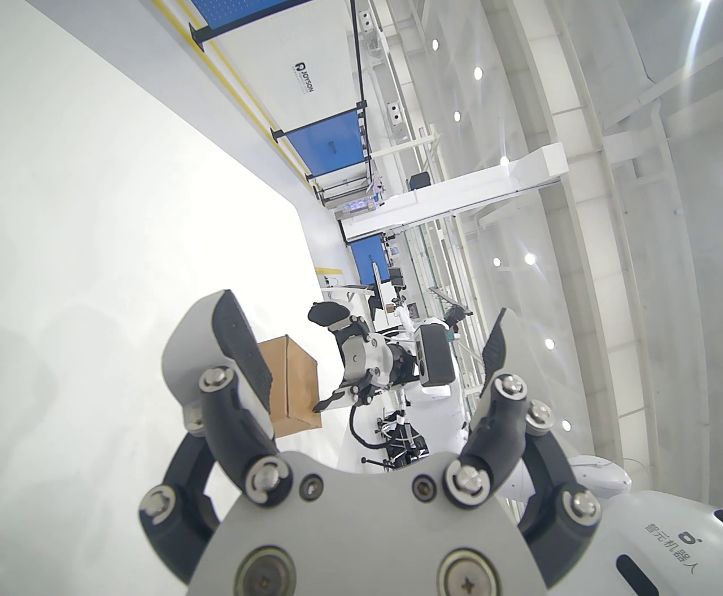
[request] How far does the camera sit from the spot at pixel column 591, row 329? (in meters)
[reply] 4.249 meters
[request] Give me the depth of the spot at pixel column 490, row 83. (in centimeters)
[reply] 432.0 centimeters
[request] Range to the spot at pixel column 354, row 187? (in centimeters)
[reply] 516.6 centimeters
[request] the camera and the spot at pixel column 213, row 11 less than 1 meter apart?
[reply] no
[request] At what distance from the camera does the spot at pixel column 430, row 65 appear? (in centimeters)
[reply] 530.0 centimeters
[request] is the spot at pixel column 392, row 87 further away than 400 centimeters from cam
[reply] yes
